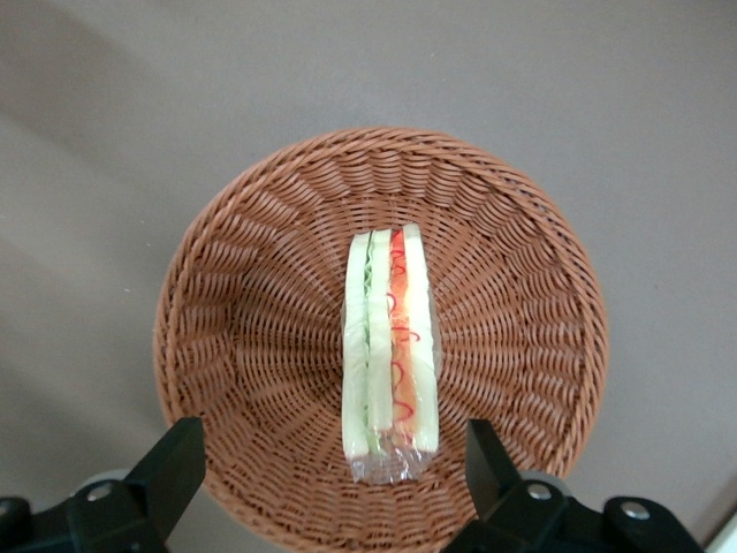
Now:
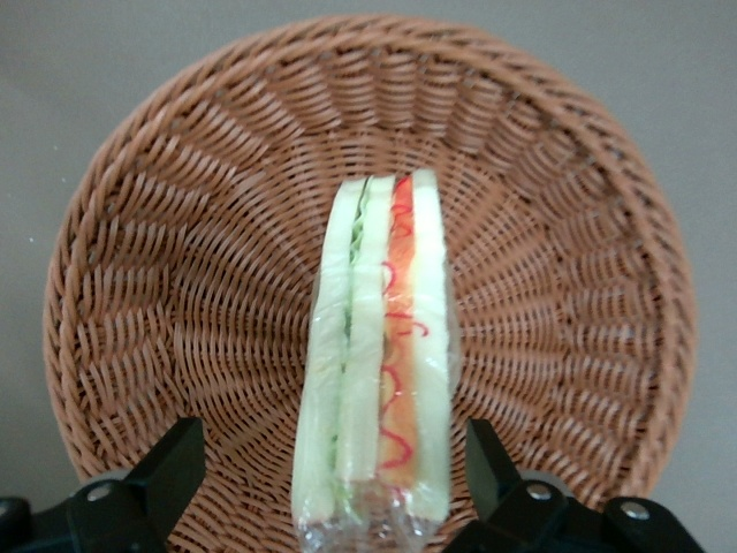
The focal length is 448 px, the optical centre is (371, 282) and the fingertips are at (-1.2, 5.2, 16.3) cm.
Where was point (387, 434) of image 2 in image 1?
[398, 402]
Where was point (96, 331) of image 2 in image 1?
[187, 353]
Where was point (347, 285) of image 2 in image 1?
[364, 310]
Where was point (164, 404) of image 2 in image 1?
[233, 404]
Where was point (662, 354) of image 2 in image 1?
[586, 342]
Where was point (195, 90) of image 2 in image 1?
[253, 185]
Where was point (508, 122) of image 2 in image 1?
[467, 188]
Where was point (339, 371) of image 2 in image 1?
[364, 366]
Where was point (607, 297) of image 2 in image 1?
[548, 304]
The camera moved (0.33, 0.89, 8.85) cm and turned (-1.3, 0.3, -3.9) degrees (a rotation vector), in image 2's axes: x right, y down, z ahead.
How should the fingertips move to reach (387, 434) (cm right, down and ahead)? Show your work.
Match in image 1: (398, 402)
Lens distortion: small
Corrected for the turn = (398, 402) rotated by (1.3, -0.3, 3.9) degrees = (388, 393)
Parallax in y = 393 - 434 = -41 px
Pixels from centre = 393 - 282 = 111 px
Depth = (focal length * move down - pixels from centre * move ahead) / parallax = (448 * 0.89 - 111 * 8.85) / (-41) = (398.72 - 982.35) / (-41) = -583.63 / (-41) = 14.2 cm
Right of the camera = (x - centre x) * depth / focal length = (387 - 371) * 14.2 / 448 = 0.5 cm
Down from the camera = (y - centre y) * depth / focal length = (434 - 282) * 14.2 / 448 = 4.8 cm
From the fingertips = (right, down, depth) - fingertips = (0.5, 4.8, 14.2) - (-1.2, 5.2, 16.3) = (1.7, -0.4, -2.1) cm
Would the fingertips close on that exact spot? yes
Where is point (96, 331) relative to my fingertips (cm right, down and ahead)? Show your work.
Match in image 1: (187, 353)
Lens distortion: small
Corrected for the turn = (187, 353) rotated by (1.3, -0.3, 3.9) degrees = (181, 330)
Parallax in x = 181 - 96 = 85 px
Pixels from centre = 181 - 371 = -190 px
Depth = (focal length * move right - pixels from centre * move ahead) / parallax = (448 * 0.33 - (-190) * 8.85) / 85 = (147.84 - (-1681.5)) / 85 = 1829.34 / 85 = 21.5 cm
Right of the camera = (x - centre x) * depth / focal length = (96 - 371) * 21.5 / 448 = -13.2 cm
Down from the camera = (y - centre y) * depth / focal length = (331 - 282) * 21.5 / 448 = 2.4 cm
From the fingertips = (right, down, depth) - fingertips = (-13.2, 2.4, 21.5) - (-1.2, 5.2, 16.3) = (-12.0, -2.8, 5.2) cm
Would the fingertips close on that exact spot? no
